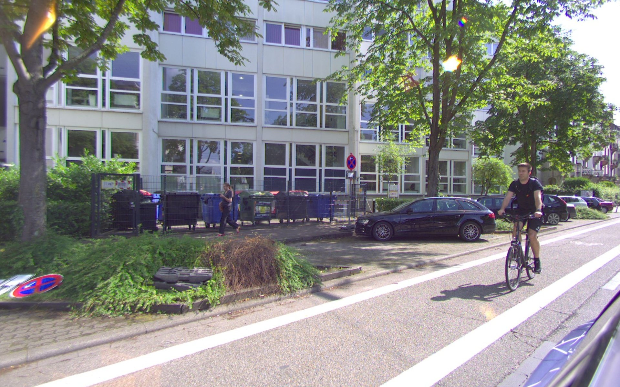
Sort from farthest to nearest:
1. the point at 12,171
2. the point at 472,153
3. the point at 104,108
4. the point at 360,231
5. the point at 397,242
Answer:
the point at 472,153 > the point at 104,108 > the point at 12,171 > the point at 360,231 > the point at 397,242

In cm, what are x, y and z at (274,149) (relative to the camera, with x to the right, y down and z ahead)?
(-219, -278, 2275)

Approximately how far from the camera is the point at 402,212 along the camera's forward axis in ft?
34.3

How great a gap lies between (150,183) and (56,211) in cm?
692

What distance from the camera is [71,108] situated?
1462 cm

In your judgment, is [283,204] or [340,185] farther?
[340,185]

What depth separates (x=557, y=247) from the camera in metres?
9.17

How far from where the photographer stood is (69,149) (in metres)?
18.1

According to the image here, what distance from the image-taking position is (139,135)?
15.2m

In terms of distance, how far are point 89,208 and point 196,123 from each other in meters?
8.71

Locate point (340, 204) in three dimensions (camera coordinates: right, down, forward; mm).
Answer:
(2081, 854, 19492)

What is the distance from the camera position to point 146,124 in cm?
1526

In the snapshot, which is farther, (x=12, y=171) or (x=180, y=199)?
(x=12, y=171)

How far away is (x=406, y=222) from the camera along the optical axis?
10.4m

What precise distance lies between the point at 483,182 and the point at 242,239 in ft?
87.4

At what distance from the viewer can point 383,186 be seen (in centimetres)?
2389

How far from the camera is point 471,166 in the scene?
31893 mm

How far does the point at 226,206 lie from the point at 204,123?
325 inches

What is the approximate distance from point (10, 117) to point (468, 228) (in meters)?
19.1

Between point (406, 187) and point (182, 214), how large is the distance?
17.8 meters

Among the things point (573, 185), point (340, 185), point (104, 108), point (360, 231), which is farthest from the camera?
point (573, 185)

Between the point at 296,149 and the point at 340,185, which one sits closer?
the point at 340,185

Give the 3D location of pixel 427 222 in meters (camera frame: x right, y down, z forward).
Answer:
(3.92, 1.01, 10.34)
